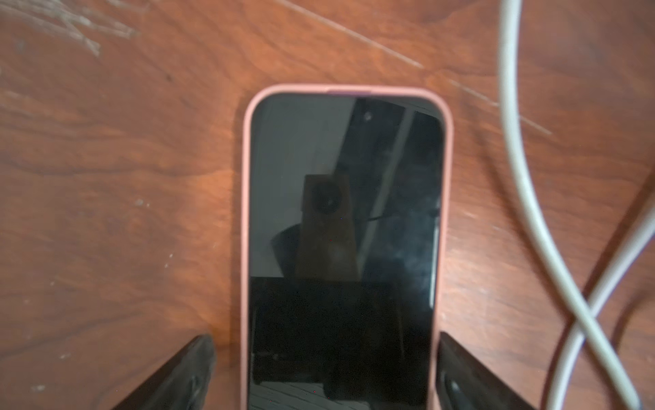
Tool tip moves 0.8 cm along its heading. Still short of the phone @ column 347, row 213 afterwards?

yes

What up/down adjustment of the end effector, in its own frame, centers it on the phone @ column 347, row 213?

up: 4.6 cm

